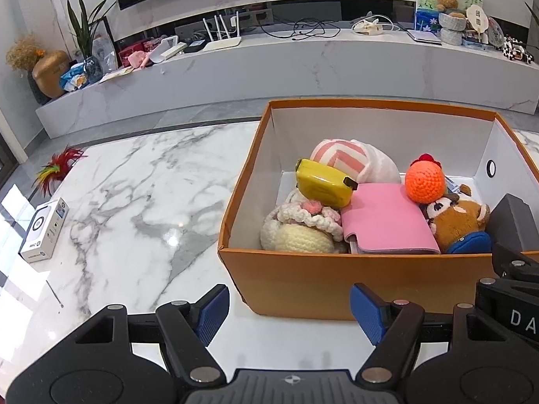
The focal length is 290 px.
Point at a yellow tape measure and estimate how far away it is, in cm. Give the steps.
Pixel: (324, 188)
Endpoints: (295, 173), (351, 195)
Span in the image = sqrt((351 - 295)**2 + (195 - 173)**2) = 60 px
Actual span ~ 5.4 cm
Depth = focal length * actual span / span in the image = 290 * 5.4 / 60 = 26.1 cm
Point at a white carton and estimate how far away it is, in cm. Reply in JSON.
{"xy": [43, 230], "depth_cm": 36.3}
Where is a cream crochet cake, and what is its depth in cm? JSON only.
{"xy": [298, 228], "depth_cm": 25.4}
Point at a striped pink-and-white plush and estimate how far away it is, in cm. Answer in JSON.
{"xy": [349, 156], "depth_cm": 28.7}
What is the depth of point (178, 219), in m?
0.379
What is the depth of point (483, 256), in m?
0.165
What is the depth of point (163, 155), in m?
0.492
